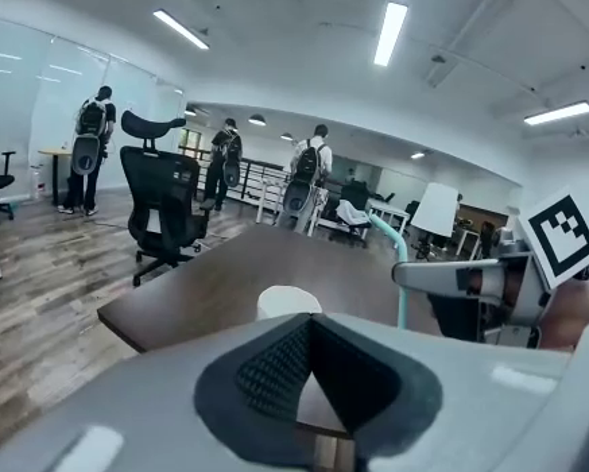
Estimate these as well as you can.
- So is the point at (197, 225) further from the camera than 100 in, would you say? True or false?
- False
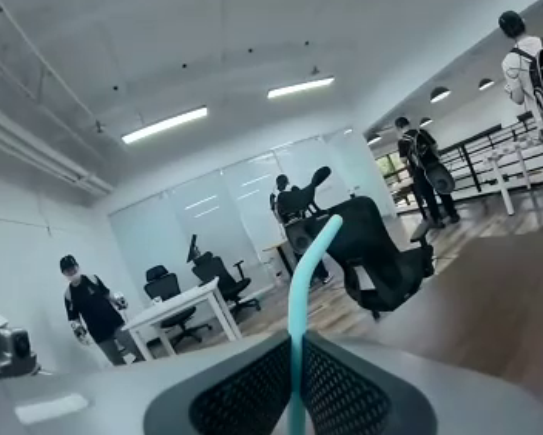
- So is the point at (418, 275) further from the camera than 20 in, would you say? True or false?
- True
